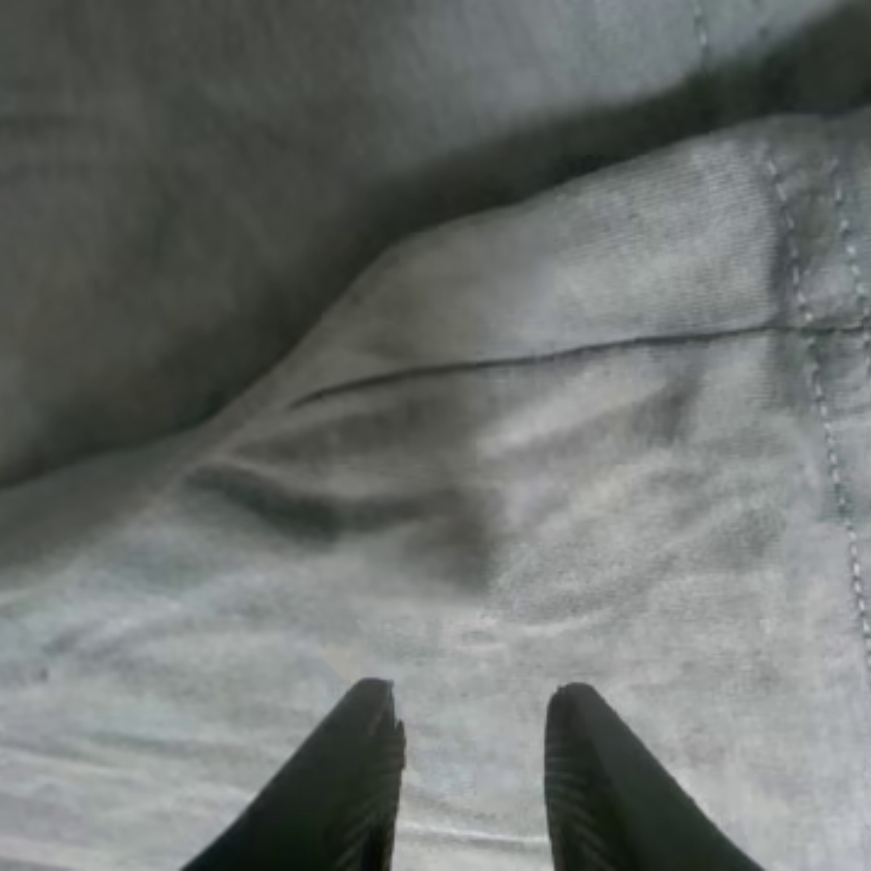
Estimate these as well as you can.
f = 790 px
<question>Estimate the distance from the fingertips to the cloth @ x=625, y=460. Roughly is fine.</question>
<answer>About 4 centimeters.</answer>
